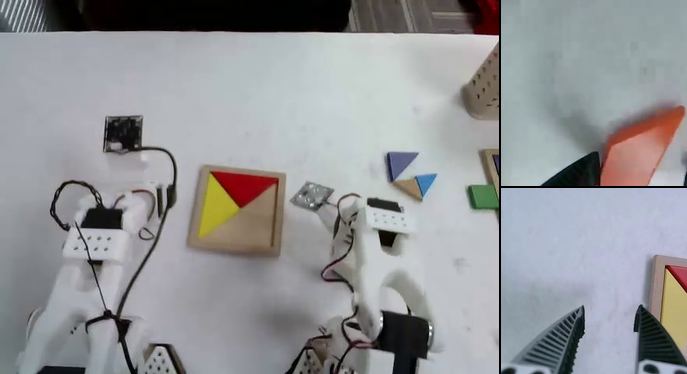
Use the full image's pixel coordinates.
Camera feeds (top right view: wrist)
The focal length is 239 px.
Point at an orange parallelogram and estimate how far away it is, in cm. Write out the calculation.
Position in the image: (639, 158)
Edges: (606, 142), (655, 168)
Size in pixels = √((655 - 606)² + (168 - 142)²) = 55 px
True size ≈ 3.0 cm
Depth = focal length × true size / size in pixels = 239 × 3.0 / 55 = 13.0 cm
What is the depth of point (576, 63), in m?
0.107
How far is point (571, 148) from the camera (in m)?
0.132
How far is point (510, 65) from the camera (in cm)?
11.0
